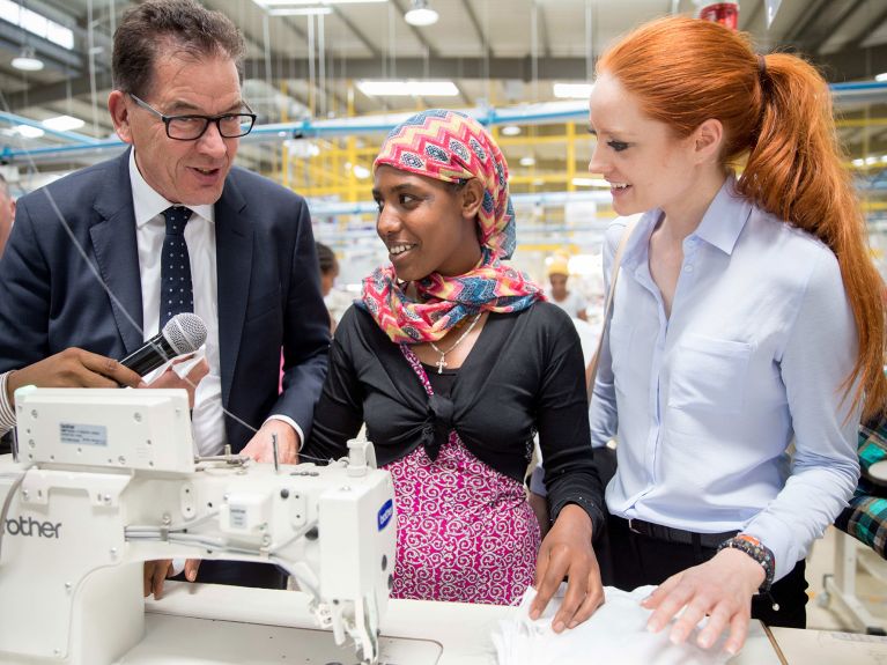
the black trousers depth value: 116.9 cm.
greater camera distance (the eyeglasses, the beaded bracelet): The eyeglasses.
lens-to-gold necklace distance: 120.5 cm.
the handheld microphone depth estimate: 105.2 cm.
the navy blue tie depth value: 129.8 cm.
the black trousers at (677, 558) → point (805, 241) length: 39.3 cm.
